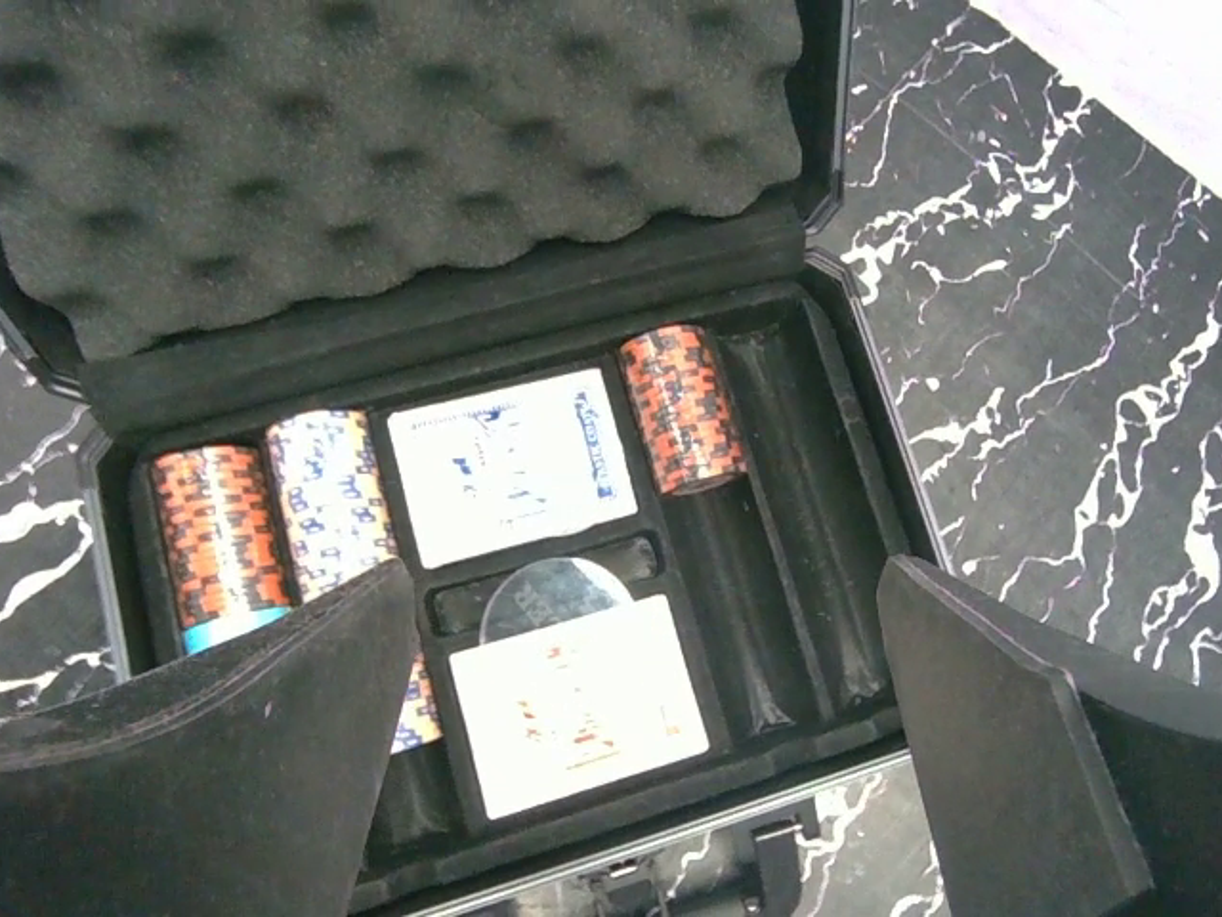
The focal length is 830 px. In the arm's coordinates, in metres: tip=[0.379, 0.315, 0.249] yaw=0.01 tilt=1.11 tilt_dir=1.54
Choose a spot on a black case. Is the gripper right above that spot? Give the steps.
Black case: at (774, 545)
Where the gripper would land: (606, 624)
Offset right in the image ≈ 0.072 m
Offset up in the image ≈ 0.033 m
Image right, in the arm's axes = (cos(yaw), sin(yaw)) = (cos(0.01), sin(0.01)) = (1.000, 0.010)
Image up, in the arm's axes = (-sin(yaw), cos(yaw)) = (-0.010, 1.000)
Move = offset right * image right + offset up * image up = 0.072 * (1.000, 0.010) + 0.033 * (-0.010, 1.000) = (0.072, 0.034) m
New position = tip + move = (0.379, 0.315) + (0.072, 0.034) = (0.451, 0.349) m
Distance to move = sqrt(0.072^2 + 0.034^2) = 0.080 m
Lined up (within 0.02 m)? 0.080 >= 0.02, so no
